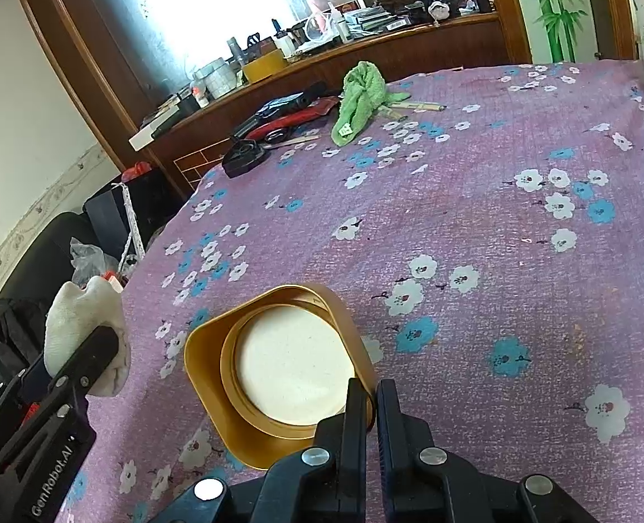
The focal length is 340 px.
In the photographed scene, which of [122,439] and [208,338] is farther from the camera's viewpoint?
[122,439]

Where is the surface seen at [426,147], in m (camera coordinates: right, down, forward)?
(0.103, -0.118, 0.322)

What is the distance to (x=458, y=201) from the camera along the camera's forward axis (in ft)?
0.79

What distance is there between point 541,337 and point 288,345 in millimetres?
122

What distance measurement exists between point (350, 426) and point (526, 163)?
0.854ft

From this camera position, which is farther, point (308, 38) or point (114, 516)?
point (308, 38)

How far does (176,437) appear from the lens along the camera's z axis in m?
0.20

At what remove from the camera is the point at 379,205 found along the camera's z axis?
27.8 cm

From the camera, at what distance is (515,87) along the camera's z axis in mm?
369

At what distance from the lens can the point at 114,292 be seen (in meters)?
0.18

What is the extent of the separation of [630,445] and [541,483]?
3.46 inches

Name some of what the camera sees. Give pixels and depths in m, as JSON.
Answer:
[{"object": "white cloth", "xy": [81, 316], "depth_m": 0.150}]

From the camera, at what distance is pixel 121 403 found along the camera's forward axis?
248 millimetres

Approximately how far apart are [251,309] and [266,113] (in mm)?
497

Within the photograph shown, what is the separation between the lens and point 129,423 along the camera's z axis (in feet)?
0.74

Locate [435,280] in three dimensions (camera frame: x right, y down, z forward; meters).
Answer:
(0.068, 0.011, 0.197)

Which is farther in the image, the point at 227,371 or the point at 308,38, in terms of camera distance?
the point at 308,38

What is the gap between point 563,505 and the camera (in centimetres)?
4.3
